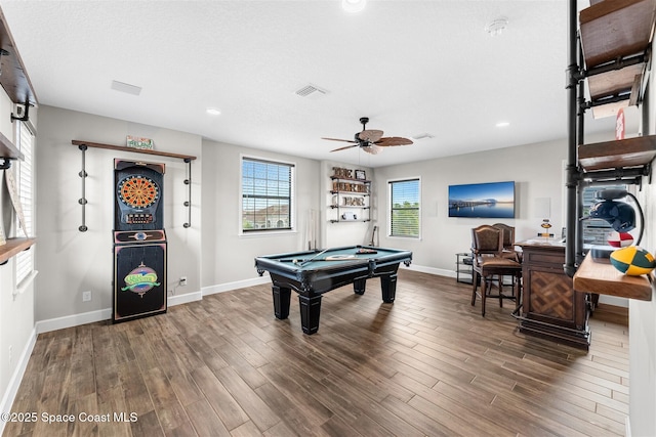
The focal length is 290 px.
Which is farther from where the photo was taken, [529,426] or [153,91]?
[153,91]

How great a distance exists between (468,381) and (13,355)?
3705mm

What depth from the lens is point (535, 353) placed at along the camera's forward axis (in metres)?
2.80

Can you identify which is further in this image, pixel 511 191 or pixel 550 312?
pixel 511 191

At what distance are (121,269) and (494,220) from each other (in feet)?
20.5

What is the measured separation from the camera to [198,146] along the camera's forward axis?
15.0 ft

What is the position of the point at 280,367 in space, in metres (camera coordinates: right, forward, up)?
(-0.43, 2.58, -1.35)

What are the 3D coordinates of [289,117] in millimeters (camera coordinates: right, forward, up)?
(-506, 3754, 1336)

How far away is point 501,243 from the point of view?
4172mm

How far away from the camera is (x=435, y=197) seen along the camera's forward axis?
645 centimetres

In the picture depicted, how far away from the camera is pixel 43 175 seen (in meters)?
3.38

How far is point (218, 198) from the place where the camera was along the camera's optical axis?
5047 mm

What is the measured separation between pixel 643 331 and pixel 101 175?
5077mm

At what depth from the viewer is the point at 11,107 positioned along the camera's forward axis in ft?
7.91

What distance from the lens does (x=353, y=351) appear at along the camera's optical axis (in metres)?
2.87

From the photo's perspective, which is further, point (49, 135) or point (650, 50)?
point (49, 135)

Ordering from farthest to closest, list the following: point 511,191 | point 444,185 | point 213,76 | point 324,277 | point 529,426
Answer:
point 444,185, point 511,191, point 324,277, point 213,76, point 529,426

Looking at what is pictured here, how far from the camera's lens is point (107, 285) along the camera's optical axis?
379 centimetres

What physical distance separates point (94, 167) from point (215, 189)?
5.53 ft

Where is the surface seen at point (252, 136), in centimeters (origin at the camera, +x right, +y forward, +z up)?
(-124, 468, 134)

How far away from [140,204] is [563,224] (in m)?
6.59

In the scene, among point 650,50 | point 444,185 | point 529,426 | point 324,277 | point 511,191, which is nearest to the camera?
point 650,50

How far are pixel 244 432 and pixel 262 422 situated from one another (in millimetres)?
132
